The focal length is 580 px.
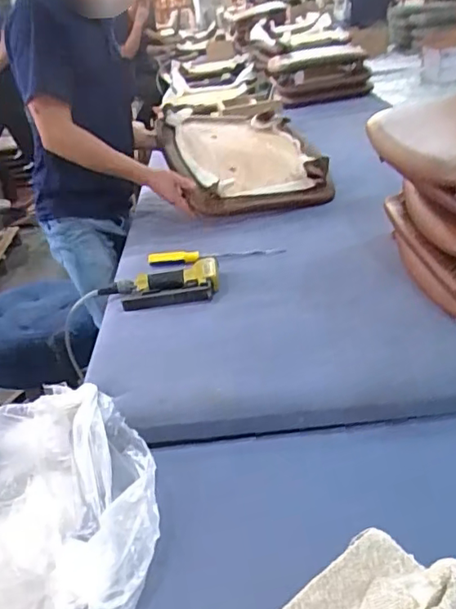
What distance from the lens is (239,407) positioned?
0.84m

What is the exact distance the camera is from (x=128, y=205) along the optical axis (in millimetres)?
1572

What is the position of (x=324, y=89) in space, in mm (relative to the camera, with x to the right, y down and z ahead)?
(393, -873, 2434)

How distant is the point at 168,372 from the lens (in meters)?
0.93

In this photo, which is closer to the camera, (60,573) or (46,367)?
(60,573)

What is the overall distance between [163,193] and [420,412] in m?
0.93

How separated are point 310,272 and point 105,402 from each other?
53.6 centimetres

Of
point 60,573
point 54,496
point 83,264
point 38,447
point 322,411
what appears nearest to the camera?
point 60,573

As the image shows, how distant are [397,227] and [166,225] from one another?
1.916 feet

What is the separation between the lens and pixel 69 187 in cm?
153.4

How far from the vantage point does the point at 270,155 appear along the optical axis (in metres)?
1.54

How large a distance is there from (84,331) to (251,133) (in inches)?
27.34

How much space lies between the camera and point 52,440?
112.3cm

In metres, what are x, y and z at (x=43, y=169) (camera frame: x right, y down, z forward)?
(-0.484, -0.354, 1.516)

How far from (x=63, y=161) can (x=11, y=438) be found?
0.70m

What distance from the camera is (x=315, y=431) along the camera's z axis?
841 millimetres

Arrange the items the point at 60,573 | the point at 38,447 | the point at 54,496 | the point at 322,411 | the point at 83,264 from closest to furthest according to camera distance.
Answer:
the point at 60,573
the point at 322,411
the point at 54,496
the point at 38,447
the point at 83,264

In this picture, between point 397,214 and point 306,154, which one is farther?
point 306,154

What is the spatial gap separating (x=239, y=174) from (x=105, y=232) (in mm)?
395

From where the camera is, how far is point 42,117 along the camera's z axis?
4.531 feet

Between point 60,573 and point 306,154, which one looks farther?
point 306,154

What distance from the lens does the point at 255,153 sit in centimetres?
152.3

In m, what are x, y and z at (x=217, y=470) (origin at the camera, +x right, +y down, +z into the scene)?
(-0.015, 0.237, 0.811)
